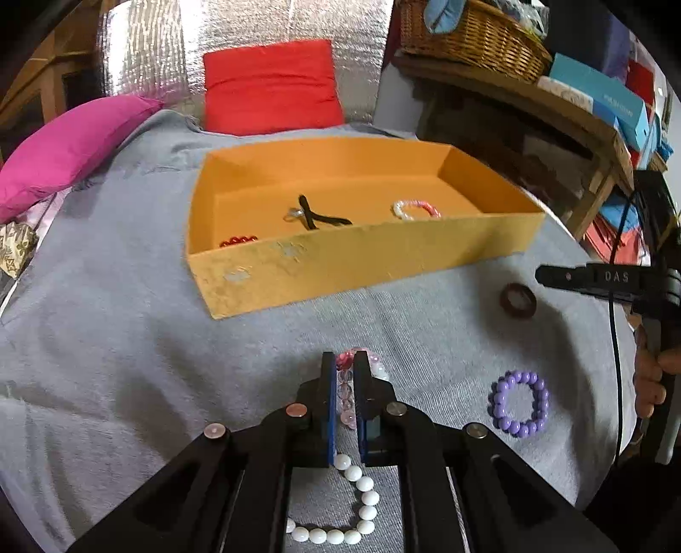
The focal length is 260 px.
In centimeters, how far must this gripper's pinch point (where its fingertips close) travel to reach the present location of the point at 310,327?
5.7

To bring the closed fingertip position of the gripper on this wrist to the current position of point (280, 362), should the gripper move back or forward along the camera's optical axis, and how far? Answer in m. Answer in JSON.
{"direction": "forward", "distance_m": 0.034}

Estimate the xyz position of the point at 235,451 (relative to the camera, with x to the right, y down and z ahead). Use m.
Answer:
(-0.030, 0.046, 0.061)

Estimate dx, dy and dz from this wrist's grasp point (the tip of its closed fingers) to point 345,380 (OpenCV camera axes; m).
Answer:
(0.003, 0.012, 0.003)

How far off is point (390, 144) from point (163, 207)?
1.061 ft

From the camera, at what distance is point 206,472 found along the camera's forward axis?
4.6 cm

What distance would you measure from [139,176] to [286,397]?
44.7 cm

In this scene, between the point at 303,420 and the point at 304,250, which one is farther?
the point at 304,250

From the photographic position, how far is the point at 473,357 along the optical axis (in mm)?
175

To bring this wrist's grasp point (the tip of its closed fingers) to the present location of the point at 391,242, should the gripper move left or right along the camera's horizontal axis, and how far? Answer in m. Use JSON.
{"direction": "right", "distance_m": 0.036}

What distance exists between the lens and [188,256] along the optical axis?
13.0 centimetres

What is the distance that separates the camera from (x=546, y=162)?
1.825 ft

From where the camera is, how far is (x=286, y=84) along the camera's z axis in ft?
1.82

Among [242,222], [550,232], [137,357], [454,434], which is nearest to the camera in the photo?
[454,434]

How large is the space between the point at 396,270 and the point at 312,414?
15.3cm

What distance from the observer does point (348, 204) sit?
29.1cm

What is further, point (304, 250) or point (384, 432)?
point (304, 250)

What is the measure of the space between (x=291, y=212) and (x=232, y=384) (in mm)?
183

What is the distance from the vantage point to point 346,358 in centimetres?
13.5

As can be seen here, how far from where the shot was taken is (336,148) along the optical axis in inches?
11.88

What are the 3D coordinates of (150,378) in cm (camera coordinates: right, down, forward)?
(-13.5, 6.2, 14.3)

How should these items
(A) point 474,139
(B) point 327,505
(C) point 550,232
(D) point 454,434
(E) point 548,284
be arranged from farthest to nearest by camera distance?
(A) point 474,139 > (C) point 550,232 > (E) point 548,284 > (B) point 327,505 > (D) point 454,434

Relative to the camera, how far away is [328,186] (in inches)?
12.50

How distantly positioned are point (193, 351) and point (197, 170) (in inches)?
13.28

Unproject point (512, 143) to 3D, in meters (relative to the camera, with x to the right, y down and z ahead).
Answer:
(0.596, -0.515, 0.649)

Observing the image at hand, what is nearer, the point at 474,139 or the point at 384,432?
the point at 384,432

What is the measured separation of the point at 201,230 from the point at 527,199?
365mm
